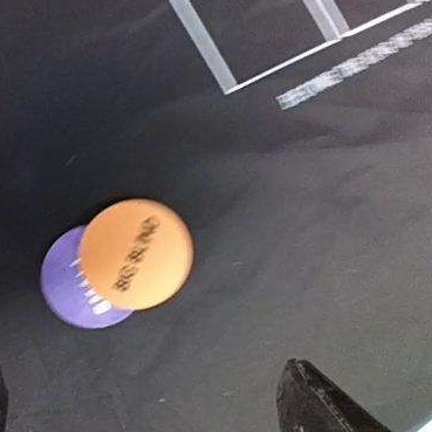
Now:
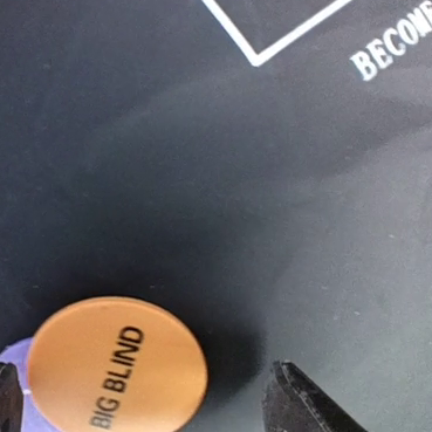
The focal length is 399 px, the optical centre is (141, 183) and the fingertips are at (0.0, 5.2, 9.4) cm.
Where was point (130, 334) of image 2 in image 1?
[151, 222]
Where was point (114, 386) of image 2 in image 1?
[136, 257]
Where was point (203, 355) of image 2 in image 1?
[191, 241]
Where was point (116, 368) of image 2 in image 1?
[139, 244]
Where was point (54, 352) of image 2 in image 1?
[100, 234]
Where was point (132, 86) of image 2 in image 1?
[167, 92]
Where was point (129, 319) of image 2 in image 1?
[151, 212]
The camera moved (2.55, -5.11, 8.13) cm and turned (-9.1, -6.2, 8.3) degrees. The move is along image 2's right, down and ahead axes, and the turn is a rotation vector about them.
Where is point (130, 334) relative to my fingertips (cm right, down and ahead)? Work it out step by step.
Same point in image 1: (151, 222)
Lens distortion: small
Without the rotation = (151, 222) rotated by (9.1, 6.2, -8.3) degrees = (195, 154)
Disparity in y = 154 − 334 = -180 px
Pixels from centre = 154 − 183 = -29 px
Depth = (focal length × move down − pixels from centre × move ahead) ÷ disparity = (399 × (-5.11) − (-29) × 8.13) ÷ (-180) = (-2038.89 − (-235.77)) ÷ (-180) = -1803.12 ÷ (-180) = 10.0 cm
Right of the camera ≈ -0.3 cm
Down from the camera ≈ 4.0 cm
Offset = (right, down, depth) − fingertips = (-0.3, 4.0, 10.0) − (0.0, 5.2, 9.4) = (-0.3, -1.2, 0.6) cm
Would closing now pinch that exact spot? maybe
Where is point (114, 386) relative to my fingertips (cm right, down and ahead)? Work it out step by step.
Same point in image 1: (136, 257)
Lens distortion: too large to triangulate
Estimated depth ≈ 9.5 cm
Right of the camera ≈ -0.7 cm
Down from the camera ≈ 5.3 cm
Offset = (right, down, depth) − fingertips = (-0.7, 5.3, 9.5) − (0.0, 5.2, 9.4) = (-0.7, 0.1, 0.1) cm
Would closing now pinch that exact spot? yes
